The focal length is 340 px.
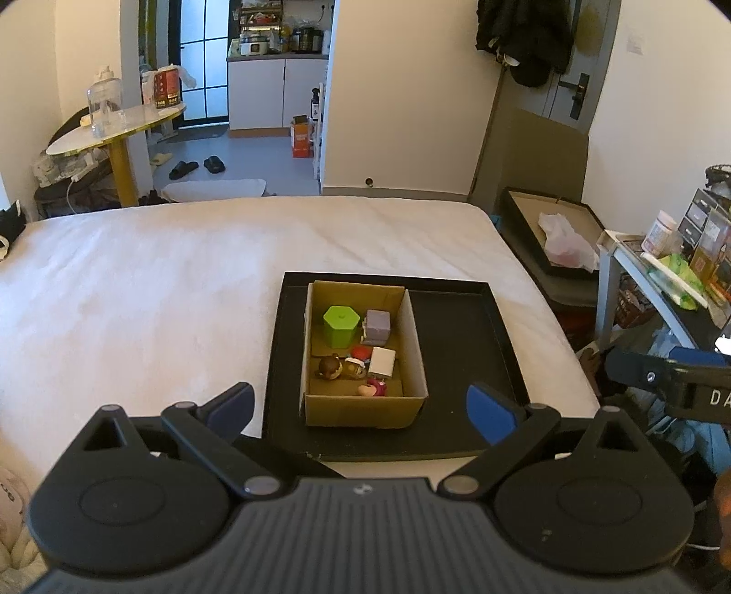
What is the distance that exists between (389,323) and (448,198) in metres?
1.717

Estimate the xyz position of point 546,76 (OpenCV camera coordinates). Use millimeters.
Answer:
(834, -1032, 1114)

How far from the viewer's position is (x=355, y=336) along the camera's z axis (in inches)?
22.48

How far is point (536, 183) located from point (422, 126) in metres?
0.913

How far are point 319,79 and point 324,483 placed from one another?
9.854 ft

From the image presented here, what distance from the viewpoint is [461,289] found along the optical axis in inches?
27.19

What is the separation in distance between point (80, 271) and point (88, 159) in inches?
40.94

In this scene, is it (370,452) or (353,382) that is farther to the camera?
(353,382)

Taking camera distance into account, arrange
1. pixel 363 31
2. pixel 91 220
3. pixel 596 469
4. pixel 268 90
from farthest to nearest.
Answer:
pixel 268 90
pixel 363 31
pixel 91 220
pixel 596 469

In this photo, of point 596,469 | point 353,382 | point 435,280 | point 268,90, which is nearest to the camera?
point 596,469

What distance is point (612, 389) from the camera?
31.23 inches

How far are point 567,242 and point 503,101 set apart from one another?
1194mm

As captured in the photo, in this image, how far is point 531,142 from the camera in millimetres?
958

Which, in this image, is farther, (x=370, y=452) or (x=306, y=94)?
(x=306, y=94)

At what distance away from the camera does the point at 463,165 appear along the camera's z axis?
189.5cm

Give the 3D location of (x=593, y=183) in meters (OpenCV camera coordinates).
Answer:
(0.879, -0.461, 1.015)

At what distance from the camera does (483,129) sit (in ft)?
5.646

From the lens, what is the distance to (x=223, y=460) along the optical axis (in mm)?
66

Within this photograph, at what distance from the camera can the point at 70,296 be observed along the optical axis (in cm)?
57.7

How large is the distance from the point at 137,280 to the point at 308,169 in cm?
179.6

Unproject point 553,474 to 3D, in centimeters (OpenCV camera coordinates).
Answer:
(4.0, 3.5, 5.7)

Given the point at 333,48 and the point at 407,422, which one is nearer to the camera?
the point at 407,422

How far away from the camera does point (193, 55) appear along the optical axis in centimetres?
229.5
